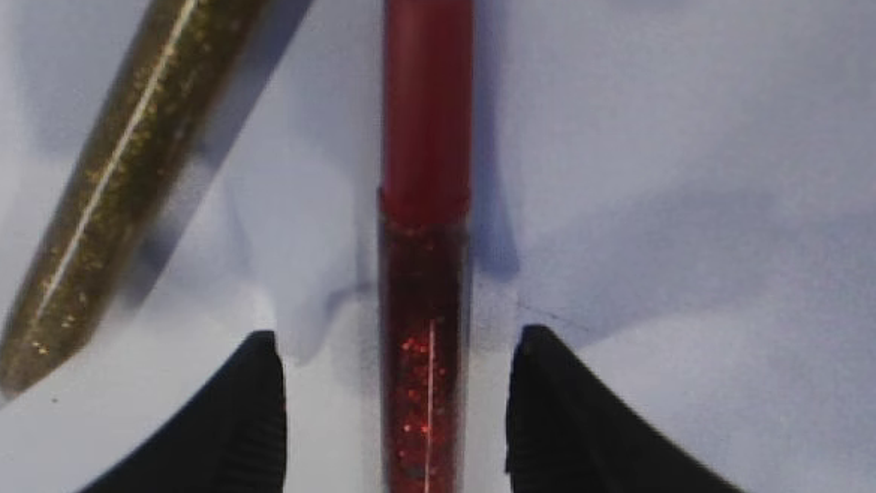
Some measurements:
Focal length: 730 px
> Say whether the red cap is less than 0.03 m from the pincer tips.
no
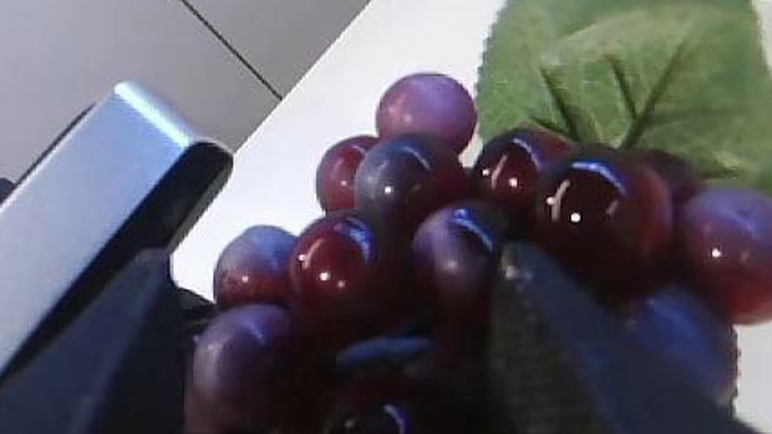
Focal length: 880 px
> Say whether the grape located at (720, 264) is less than 0.1 m from the pincer tips.
yes
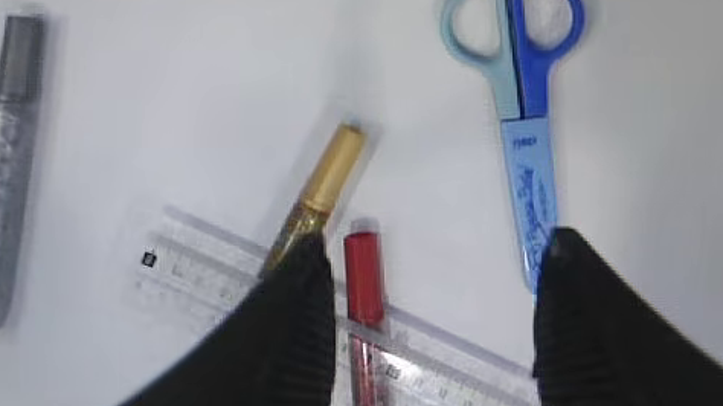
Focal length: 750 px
> Say whether the scissors is less than 0.2 m from the pincer tips.
yes
